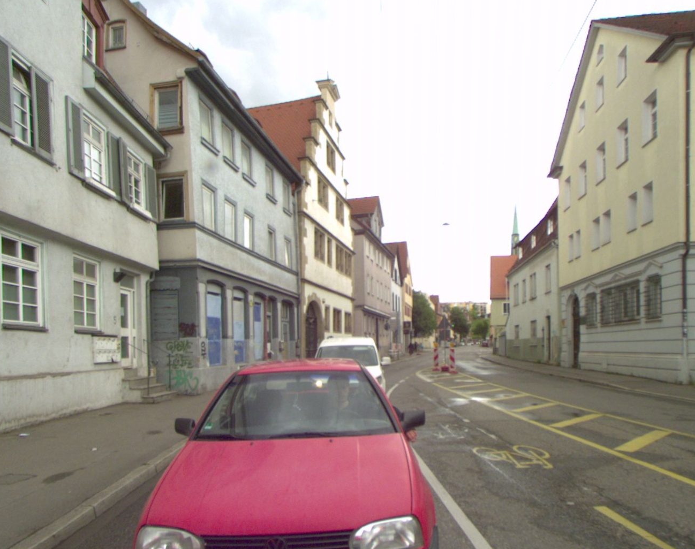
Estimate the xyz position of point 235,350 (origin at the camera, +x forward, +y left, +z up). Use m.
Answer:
(16.91, 3.94, -2.70)

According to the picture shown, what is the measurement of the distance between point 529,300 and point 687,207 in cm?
1950

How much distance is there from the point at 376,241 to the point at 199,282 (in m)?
28.1

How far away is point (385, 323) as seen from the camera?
153 ft

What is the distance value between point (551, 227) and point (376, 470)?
31.8m

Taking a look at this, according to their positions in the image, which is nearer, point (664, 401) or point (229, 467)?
point (229, 467)

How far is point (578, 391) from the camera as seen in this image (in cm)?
1573

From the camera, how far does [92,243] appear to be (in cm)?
1059

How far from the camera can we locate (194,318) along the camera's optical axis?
14.2m

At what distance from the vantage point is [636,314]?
752 inches

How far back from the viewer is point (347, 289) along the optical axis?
32898 mm

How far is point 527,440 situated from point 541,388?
9688mm

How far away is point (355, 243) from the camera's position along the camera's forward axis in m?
38.4

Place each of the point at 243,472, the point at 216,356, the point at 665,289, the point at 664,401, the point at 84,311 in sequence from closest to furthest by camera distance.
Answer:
the point at 243,472, the point at 84,311, the point at 664,401, the point at 216,356, the point at 665,289

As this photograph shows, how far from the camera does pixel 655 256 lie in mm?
17368

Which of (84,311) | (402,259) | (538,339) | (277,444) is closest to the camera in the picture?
(277,444)

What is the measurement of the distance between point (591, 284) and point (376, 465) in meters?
23.0

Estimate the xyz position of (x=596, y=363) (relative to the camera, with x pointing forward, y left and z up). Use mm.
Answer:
(22001, -11392, -4108)

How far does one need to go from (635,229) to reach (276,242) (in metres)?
14.4

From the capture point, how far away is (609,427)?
346 inches

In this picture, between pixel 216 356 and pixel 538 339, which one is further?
pixel 538 339

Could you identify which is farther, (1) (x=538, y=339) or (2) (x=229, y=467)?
(1) (x=538, y=339)

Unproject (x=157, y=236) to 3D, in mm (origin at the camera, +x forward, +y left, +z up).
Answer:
(14576, 5551, 1042)
